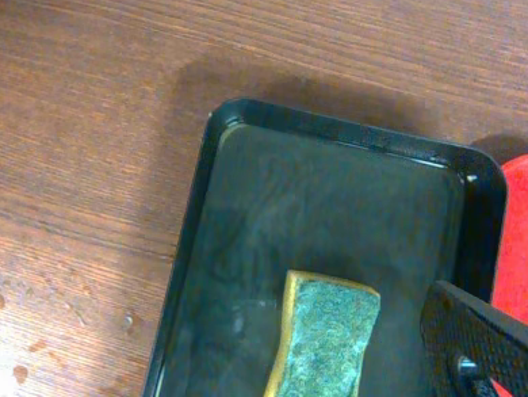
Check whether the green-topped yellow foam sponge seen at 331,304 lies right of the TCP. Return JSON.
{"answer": true}
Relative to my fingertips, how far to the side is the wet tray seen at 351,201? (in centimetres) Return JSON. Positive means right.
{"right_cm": 9.8}
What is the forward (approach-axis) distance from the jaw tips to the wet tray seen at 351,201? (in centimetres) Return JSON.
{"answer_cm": 18.9}
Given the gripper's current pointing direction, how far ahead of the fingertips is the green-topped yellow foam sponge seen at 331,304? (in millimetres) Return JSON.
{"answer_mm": 131}
